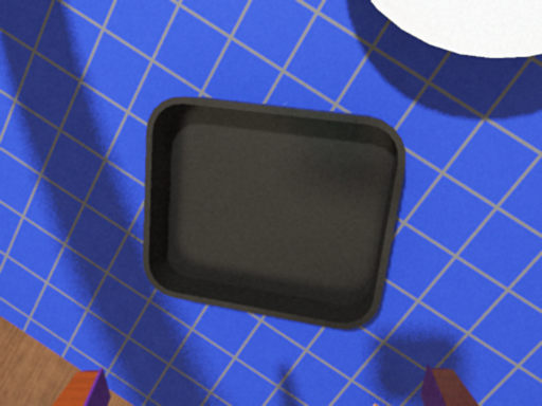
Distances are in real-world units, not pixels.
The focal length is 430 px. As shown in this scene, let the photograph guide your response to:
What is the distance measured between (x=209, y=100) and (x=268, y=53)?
53mm

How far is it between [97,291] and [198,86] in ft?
0.609

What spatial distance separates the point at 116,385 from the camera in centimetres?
36.5

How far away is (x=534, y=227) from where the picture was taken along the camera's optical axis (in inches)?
10.67

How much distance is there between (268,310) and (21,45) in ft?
0.849

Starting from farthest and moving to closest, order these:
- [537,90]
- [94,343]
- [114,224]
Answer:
[94,343] > [114,224] > [537,90]

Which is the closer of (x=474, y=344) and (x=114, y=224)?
(x=474, y=344)

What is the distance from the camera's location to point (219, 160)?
29.7 centimetres

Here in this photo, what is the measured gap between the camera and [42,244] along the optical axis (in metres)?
0.345

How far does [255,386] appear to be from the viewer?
1.112 ft

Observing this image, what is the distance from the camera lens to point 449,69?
25.9 centimetres

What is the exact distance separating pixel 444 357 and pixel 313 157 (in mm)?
171

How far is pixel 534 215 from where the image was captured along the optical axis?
269 millimetres

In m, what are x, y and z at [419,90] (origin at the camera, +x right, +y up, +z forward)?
(0.093, 0.070, 0.265)

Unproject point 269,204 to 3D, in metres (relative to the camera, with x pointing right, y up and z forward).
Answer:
(-0.001, -0.001, 0.297)

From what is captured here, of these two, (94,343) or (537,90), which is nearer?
(537,90)

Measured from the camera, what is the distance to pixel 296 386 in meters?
0.332

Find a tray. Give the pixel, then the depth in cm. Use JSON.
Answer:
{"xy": [271, 207], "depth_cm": 29.8}
